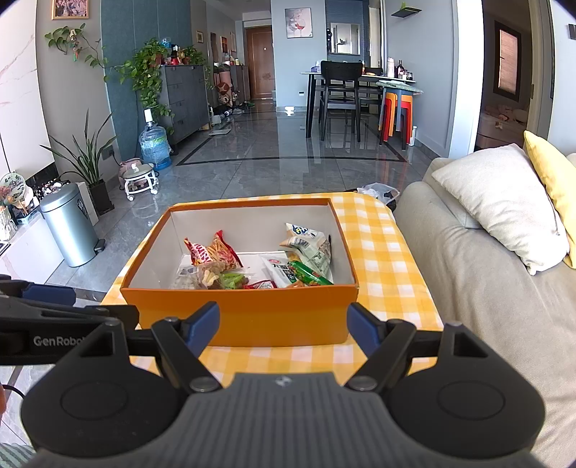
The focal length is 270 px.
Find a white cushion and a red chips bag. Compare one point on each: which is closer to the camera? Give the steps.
White cushion: pixel (496, 184), depth ≈ 49.9 cm
Red chips bag: pixel (219, 251), depth ≈ 43.4 cm
Compare the depths: 43.4 < 49.9
Answer: red chips bag
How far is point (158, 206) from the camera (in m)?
1.60
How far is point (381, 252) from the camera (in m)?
0.50
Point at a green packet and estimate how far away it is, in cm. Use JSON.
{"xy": [309, 277], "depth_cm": 39.7}
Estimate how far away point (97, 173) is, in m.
1.49
